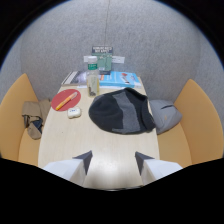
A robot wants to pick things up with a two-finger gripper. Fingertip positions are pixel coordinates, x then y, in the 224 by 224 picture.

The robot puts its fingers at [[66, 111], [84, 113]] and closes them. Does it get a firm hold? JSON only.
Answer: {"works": true}

